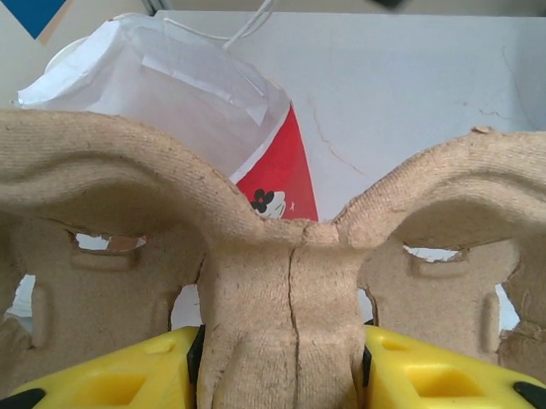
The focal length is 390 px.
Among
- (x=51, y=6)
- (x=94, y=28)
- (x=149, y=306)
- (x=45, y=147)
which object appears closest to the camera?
(x=45, y=147)

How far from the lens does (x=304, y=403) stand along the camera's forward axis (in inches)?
2.65

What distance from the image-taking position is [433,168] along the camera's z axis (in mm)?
70

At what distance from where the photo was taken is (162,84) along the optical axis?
35.0 centimetres

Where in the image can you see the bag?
[202,93]

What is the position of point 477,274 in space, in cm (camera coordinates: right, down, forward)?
(5.8, 2.0, 10.9)

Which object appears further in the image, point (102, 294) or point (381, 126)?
point (381, 126)

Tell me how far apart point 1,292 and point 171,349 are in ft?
0.186

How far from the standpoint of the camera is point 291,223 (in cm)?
6.9

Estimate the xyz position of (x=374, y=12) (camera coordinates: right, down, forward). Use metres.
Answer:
(0.181, -0.344, 0.689)

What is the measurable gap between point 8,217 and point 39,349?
3.7 centimetres

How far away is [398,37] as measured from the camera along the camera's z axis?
60.9cm

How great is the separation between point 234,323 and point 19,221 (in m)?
0.065

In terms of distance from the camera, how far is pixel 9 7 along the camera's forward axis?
549mm

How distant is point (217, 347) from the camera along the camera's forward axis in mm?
71

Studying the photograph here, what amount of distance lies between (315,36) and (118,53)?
0.399m

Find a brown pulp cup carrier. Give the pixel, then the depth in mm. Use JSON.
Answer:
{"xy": [281, 290], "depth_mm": 71}

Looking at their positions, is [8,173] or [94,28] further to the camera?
[94,28]

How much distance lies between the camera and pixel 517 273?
11.6 cm
